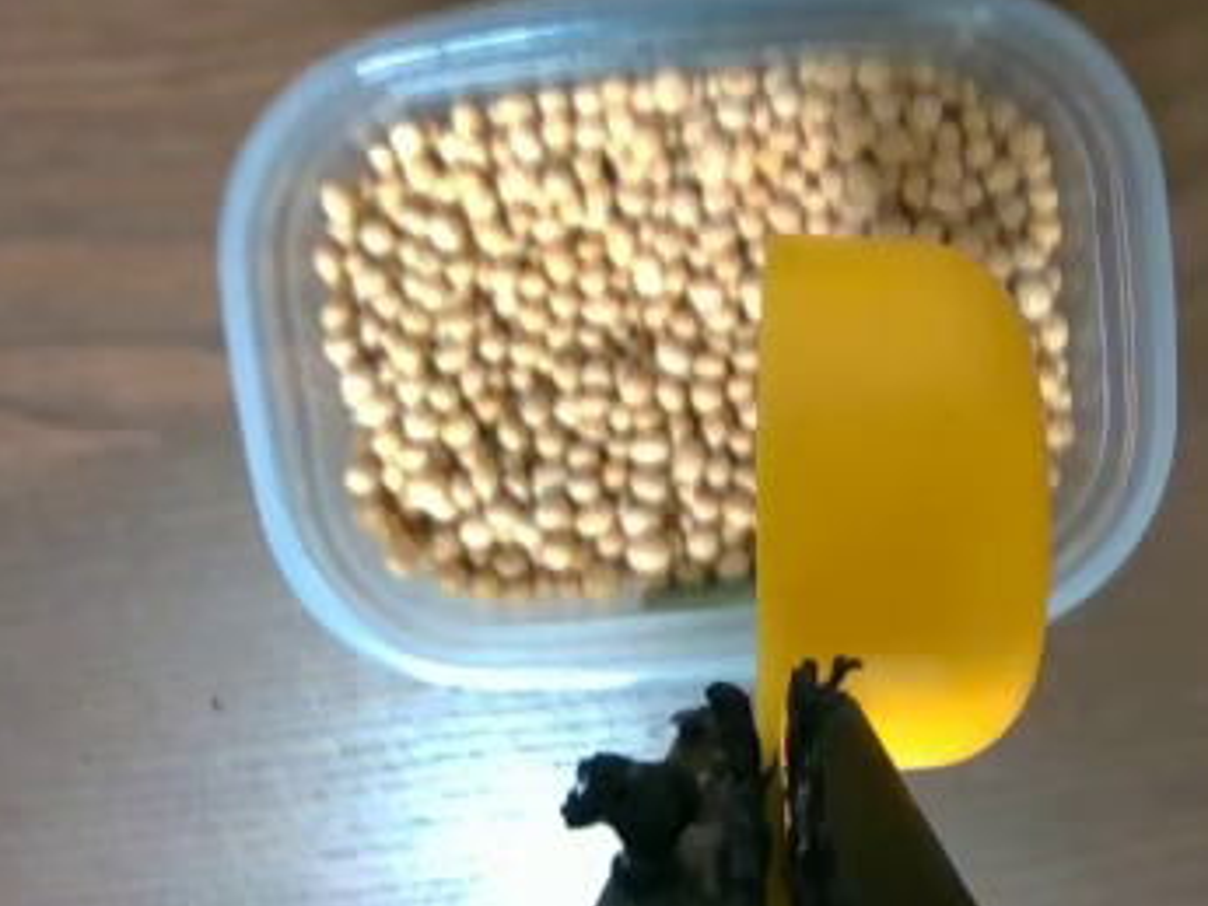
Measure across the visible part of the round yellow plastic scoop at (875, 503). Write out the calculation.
Actual size ≈ 3.1 cm
Edges: (761, 503), (1048, 503)
Size in pixels = 1048 - 761 = 287 px
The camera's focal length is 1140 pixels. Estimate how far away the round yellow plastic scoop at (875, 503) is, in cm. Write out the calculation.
Distance from the camera = focal length * actual size / size in pixels = 1140 * 3.1 / 287 = 12.3 cm
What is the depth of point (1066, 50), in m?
0.185
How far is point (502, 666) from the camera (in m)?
0.200
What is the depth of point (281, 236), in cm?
19.5
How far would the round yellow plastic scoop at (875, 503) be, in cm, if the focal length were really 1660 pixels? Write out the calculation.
Distance from the camera = focal length * actual size / size in pixels = 1660 * 3.1 / 287 = 17.9 cm
